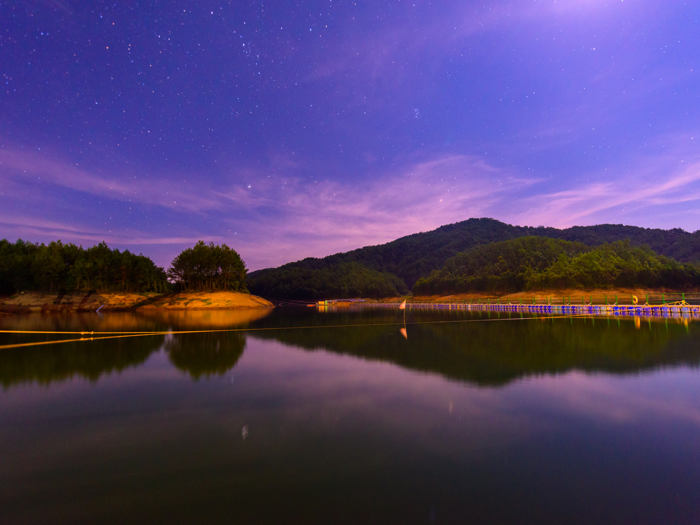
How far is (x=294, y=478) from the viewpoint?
4.45m

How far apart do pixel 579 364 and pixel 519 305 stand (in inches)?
1605

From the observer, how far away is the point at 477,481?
14.1 ft

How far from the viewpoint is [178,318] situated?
38793mm

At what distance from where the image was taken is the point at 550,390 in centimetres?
815

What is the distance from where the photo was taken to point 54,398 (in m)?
8.14

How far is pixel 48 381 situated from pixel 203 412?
5.90 metres

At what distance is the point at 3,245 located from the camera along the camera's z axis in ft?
199

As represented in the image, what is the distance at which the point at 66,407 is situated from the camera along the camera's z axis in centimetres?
752

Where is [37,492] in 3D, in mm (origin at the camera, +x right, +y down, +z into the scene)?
(-3802, 2804, 4256)

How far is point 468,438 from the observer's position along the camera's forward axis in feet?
18.3

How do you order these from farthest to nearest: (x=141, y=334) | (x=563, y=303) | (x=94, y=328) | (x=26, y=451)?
(x=563, y=303) → (x=94, y=328) → (x=141, y=334) → (x=26, y=451)

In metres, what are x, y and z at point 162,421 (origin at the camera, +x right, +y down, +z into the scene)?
(-3.58, 3.04, 6.64)

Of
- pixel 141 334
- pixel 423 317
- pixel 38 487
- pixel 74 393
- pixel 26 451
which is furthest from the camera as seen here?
pixel 423 317

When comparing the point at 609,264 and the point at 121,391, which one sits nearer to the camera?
the point at 121,391

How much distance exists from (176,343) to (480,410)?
15.4 m

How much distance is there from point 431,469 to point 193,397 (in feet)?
19.4

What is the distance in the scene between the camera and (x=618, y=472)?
4.51 meters

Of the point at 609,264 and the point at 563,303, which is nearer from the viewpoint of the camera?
the point at 563,303

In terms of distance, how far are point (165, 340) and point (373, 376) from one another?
43.9 feet

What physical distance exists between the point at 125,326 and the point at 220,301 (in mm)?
43173

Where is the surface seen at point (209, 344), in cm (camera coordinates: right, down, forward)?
(-684, 404, 1700)

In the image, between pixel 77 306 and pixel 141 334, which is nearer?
pixel 141 334
